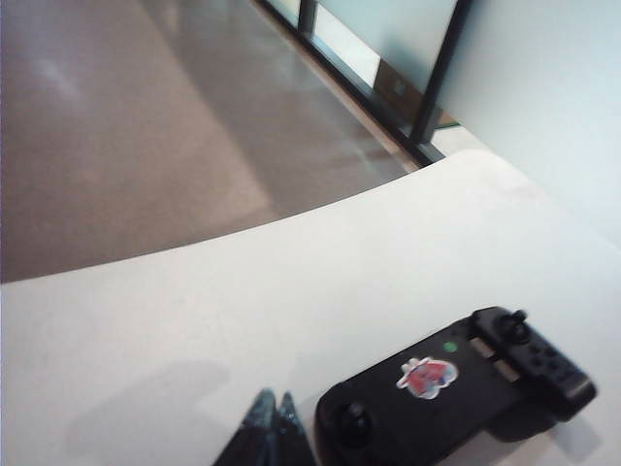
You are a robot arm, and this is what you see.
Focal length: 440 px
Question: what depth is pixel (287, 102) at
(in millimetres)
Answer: 2185 millimetres

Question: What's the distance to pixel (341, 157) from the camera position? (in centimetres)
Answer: 192.3 centimetres

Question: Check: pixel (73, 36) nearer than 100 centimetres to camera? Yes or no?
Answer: no

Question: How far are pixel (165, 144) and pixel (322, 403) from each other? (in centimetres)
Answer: 170.6 centimetres

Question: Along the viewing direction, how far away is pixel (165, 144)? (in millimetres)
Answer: 1818 millimetres

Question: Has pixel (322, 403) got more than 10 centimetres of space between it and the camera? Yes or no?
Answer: yes

